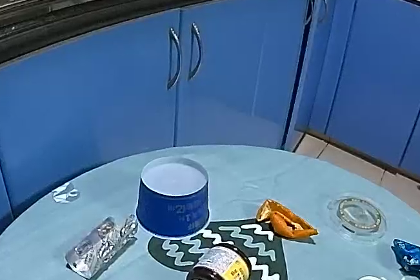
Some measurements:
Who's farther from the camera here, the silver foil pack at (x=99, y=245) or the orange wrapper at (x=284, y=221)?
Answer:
Between the silver foil pack at (x=99, y=245) and the orange wrapper at (x=284, y=221), the object deeper in the scene is the orange wrapper.
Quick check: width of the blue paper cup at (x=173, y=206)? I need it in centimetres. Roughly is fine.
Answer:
The blue paper cup at (x=173, y=206) is roughly 7cm across.
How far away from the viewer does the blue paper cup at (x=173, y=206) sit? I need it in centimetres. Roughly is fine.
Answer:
Measured from the camera, the blue paper cup at (x=173, y=206) is 39cm away.
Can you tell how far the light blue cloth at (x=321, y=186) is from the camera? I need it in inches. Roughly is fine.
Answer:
The light blue cloth at (x=321, y=186) lies at roughly 20in from the camera.
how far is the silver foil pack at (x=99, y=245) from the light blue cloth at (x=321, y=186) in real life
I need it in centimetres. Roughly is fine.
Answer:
The light blue cloth at (x=321, y=186) and the silver foil pack at (x=99, y=245) are 30cm apart.
